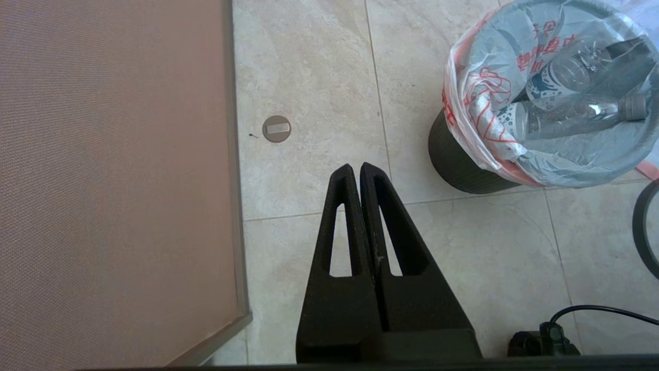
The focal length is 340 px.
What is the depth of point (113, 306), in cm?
30.3
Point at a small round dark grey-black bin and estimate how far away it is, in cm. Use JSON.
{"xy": [472, 179], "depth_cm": 57.8}
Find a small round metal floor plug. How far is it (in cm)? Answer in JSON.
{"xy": [275, 125], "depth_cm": 70.4}
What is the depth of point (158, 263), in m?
0.372
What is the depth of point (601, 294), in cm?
63.1
